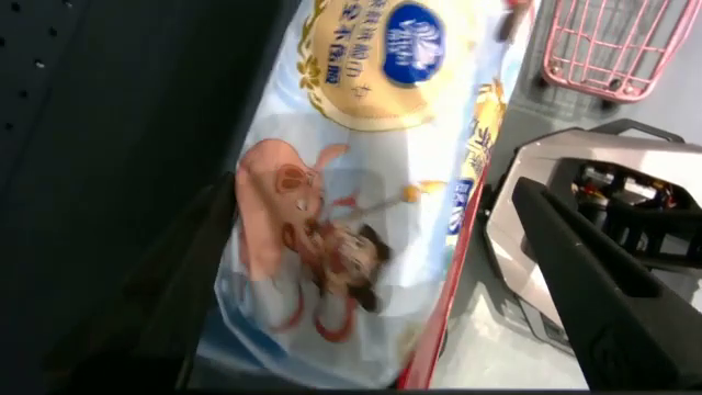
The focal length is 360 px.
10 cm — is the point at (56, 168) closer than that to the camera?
No
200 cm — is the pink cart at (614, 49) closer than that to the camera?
Yes
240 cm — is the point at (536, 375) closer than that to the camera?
Yes
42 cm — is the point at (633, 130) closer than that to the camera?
No
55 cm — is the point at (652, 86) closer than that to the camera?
No
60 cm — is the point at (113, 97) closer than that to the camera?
Yes
